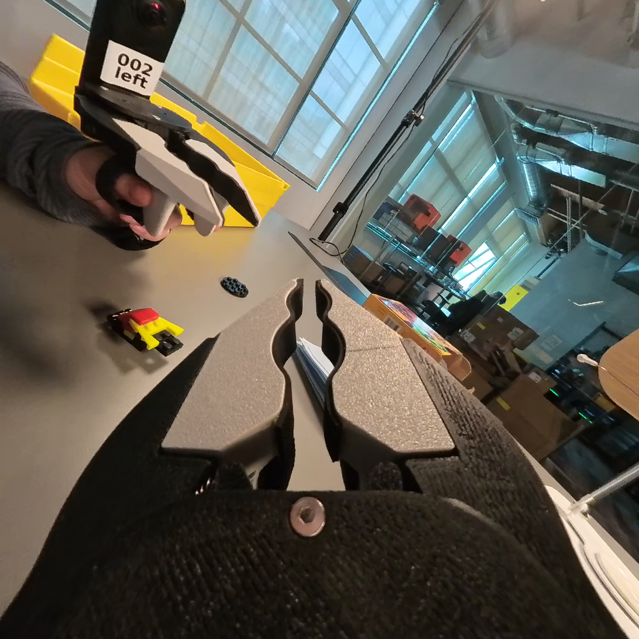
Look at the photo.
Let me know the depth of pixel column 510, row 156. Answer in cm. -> 463.5 centimeters
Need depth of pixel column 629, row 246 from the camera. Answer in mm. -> 4595 millimeters
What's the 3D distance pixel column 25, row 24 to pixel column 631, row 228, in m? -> 6.720 meters
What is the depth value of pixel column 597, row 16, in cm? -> 229.2 centimeters
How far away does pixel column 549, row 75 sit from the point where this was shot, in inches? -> 97.7 inches
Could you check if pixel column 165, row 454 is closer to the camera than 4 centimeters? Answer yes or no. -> no
